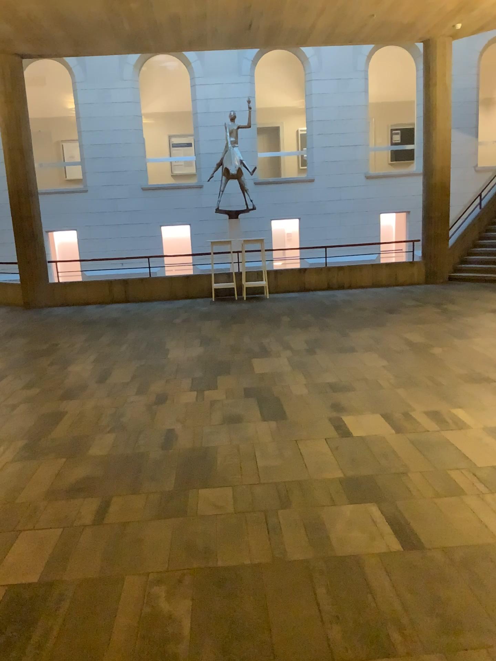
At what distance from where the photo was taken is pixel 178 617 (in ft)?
7.13

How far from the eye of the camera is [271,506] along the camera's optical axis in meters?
2.98

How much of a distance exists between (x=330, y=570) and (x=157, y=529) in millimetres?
912

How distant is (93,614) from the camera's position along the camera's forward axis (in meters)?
2.21

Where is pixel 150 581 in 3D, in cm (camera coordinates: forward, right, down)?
(240, -42, 113)

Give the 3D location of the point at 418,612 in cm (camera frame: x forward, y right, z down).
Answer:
(214, 67, 113)

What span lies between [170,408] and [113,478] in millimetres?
1276

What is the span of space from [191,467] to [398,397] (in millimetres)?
1973

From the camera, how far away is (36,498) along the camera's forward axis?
3182 mm

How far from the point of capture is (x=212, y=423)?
4.25 meters

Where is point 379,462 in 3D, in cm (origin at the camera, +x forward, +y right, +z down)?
(343, 83, 87)

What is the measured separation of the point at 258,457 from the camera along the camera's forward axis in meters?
3.62

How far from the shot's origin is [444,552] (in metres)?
2.50

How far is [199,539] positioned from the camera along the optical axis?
2.70 metres

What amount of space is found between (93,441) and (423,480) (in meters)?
2.28

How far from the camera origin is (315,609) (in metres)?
2.18
